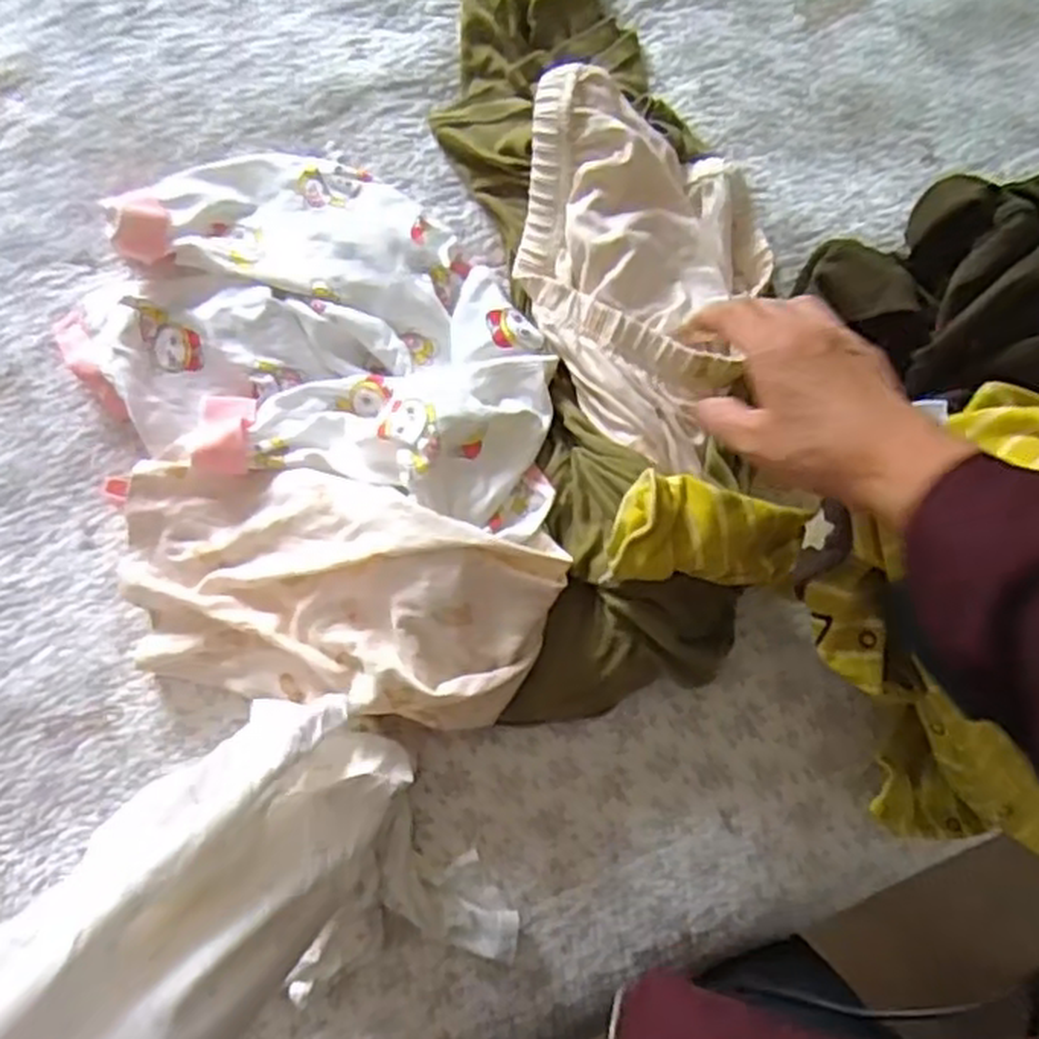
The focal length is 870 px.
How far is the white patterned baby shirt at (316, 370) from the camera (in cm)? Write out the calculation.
Opposite edges: (84, 302), (552, 402)
Physical span ≈ 29.5 cm
Span in pixels = √((552 - 84)² + (402 - 302)²) = 479 px
Depth = focal length × physical span / span in pixels = 870 × 29.5 / 479 = 53.6 cm
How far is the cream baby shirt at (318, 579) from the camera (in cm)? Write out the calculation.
Opposite edges: (125, 558), (544, 629)
Physical span ≈ 25.8 cm
Span in pixels = √((544 - 125)² + (629 - 558)²) = 425 px
Depth = focal length × physical span / span in pixels = 870 × 25.8 / 425 = 52.8 cm
